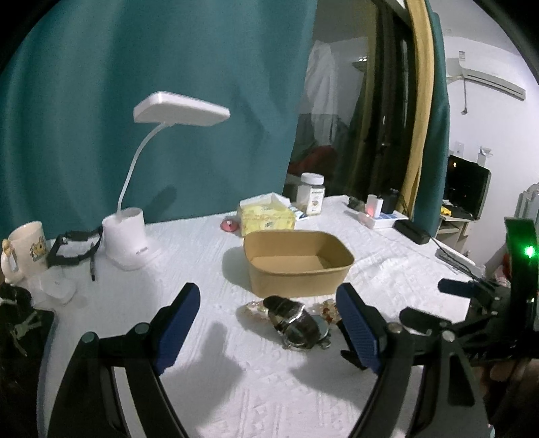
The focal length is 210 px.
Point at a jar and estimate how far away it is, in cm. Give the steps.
Pixel: (311, 190)
Edge pixels: (306, 214), (314, 173)
Size in the image = √((314 - 306)² + (214 - 173)²) = 42 px
Actual size ≈ 11.9 cm
Depth = focal length · actual size / size in the image = 210 · 11.9 / 42 = 59.5 cm
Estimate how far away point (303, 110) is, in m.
1.309
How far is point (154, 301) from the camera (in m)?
0.248
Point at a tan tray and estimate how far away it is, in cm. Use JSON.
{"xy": [290, 263], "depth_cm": 36.3}
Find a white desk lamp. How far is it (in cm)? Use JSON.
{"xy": [128, 247], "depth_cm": 31.4}
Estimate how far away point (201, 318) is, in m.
0.240
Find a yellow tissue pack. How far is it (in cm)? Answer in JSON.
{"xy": [264, 212], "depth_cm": 44.8}
